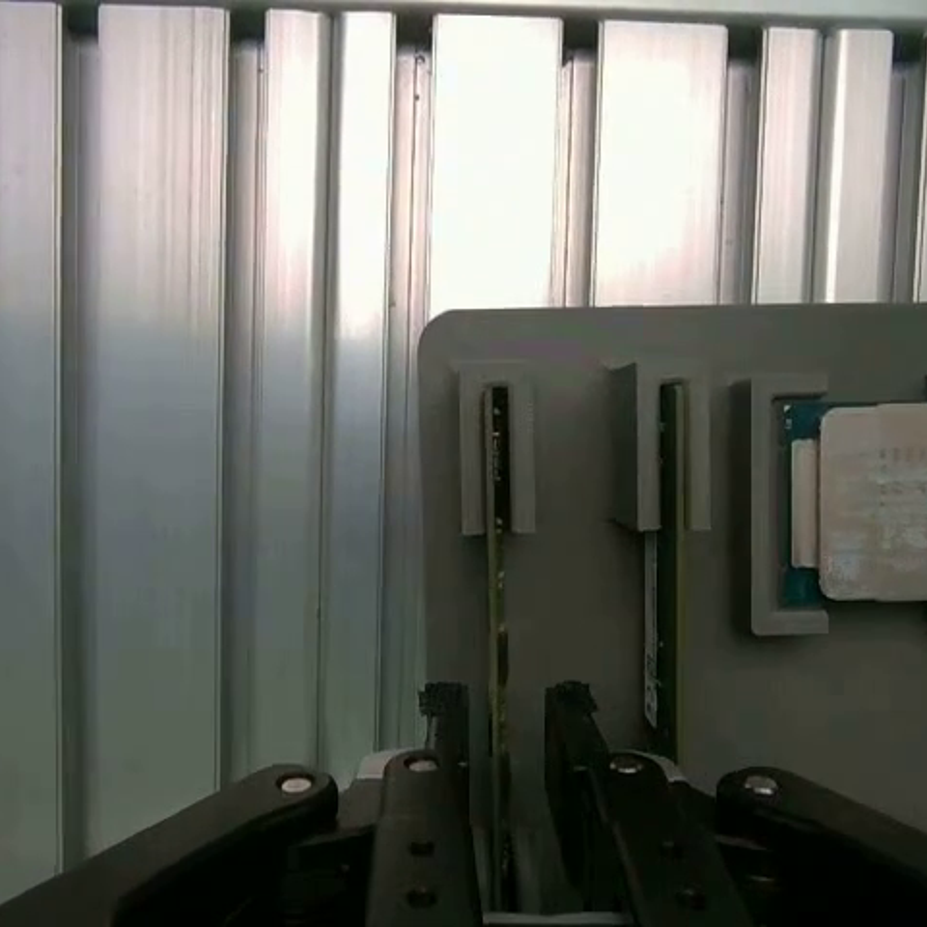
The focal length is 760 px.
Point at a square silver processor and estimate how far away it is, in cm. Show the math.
Position in the image: (910, 483)
Endpoints: (911, 404), (911, 599)
Size in pixels = 599 - 404 = 195 px
Physical size: about 4.3 cm
Depth = focal length * physical size / size in pixels = 760 * 4.3 / 195 = 16.8 cm
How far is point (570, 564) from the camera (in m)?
0.176
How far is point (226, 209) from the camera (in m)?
0.181
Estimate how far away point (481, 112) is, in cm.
18.0
